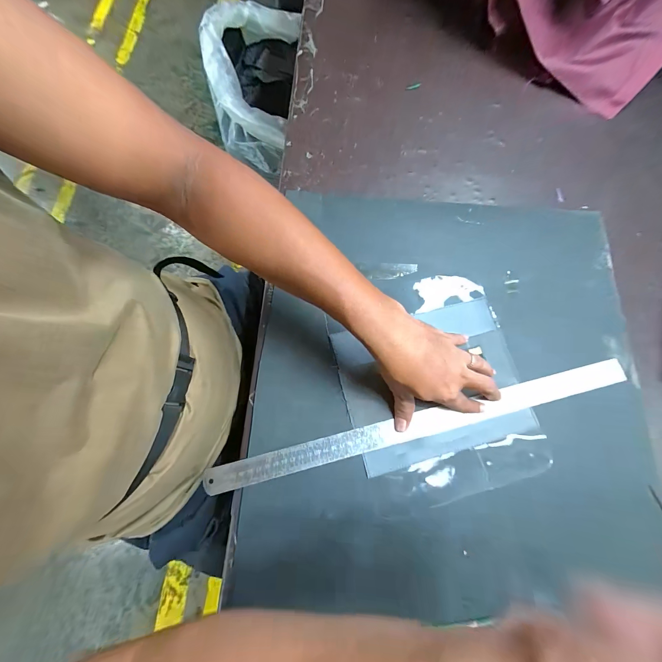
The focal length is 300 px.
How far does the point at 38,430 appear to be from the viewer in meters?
0.193

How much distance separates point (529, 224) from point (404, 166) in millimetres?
209

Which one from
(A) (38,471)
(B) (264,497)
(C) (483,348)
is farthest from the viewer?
(C) (483,348)

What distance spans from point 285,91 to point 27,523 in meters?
1.191

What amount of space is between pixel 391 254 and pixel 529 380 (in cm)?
24.5

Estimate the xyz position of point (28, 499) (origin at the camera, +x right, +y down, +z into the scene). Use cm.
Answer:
(-19.5, 10.9, 19.1)

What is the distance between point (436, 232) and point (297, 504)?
1.330 ft

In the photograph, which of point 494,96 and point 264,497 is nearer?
point 264,497

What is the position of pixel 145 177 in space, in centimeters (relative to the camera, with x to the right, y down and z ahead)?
(-14.9, -12.4, 23.9)

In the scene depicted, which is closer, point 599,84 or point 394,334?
point 394,334

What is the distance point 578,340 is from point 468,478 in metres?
0.236

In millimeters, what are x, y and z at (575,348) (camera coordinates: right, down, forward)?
(320, 22, 389)

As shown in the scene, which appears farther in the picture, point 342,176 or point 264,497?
point 342,176

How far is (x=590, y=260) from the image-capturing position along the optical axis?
0.424 meters

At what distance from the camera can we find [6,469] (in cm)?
17.8

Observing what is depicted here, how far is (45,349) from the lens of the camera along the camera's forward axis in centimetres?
18.2

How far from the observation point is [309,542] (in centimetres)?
32.5

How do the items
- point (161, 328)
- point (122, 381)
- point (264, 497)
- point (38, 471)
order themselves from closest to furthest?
point (38, 471) → point (122, 381) → point (161, 328) → point (264, 497)

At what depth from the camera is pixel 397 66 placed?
77.1 centimetres

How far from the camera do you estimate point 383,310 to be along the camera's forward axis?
0.276 metres

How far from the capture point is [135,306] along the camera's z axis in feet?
0.878

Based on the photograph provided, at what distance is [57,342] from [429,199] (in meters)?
0.467

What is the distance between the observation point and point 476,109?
510 millimetres
